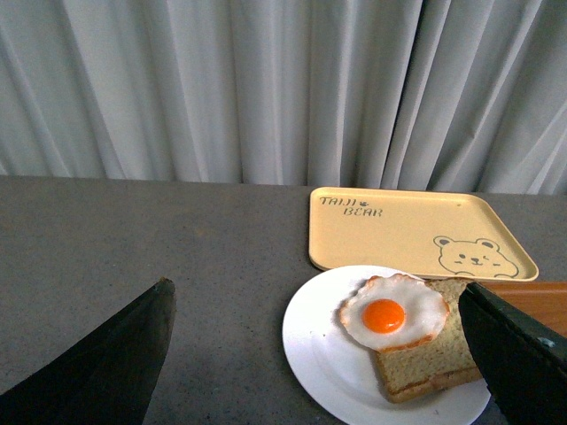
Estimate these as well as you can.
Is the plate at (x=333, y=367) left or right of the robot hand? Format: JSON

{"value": "right"}

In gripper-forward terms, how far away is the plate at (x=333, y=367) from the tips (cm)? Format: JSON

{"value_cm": 15.0}

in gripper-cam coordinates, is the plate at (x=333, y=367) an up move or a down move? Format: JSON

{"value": "down"}

